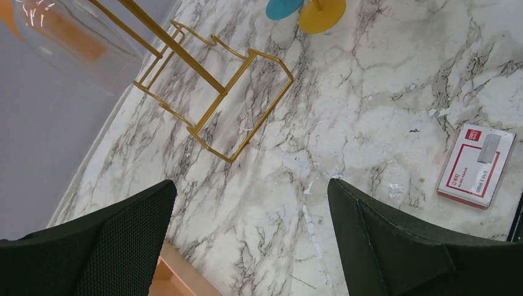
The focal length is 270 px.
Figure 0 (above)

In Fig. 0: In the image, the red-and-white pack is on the right.
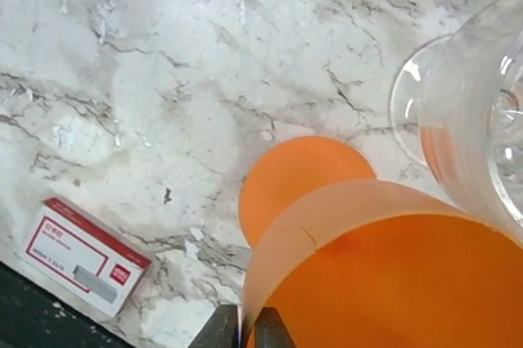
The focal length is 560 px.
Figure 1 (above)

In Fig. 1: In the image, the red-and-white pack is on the left.
